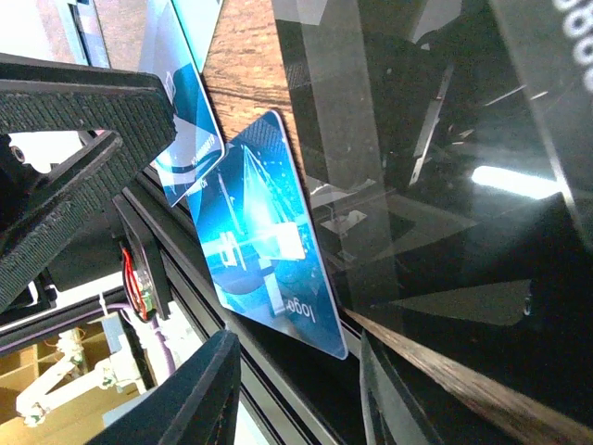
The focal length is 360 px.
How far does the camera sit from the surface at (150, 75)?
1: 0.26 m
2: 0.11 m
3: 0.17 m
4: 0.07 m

2: 0.11 m

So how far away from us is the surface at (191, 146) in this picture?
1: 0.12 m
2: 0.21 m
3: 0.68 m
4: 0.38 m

1: 0.12 m

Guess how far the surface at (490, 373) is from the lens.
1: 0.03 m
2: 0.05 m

2: 0.05 m

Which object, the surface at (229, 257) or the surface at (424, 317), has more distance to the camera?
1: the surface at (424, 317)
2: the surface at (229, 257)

2: the surface at (229, 257)

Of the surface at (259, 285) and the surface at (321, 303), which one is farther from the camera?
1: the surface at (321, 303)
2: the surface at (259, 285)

2: the surface at (259, 285)

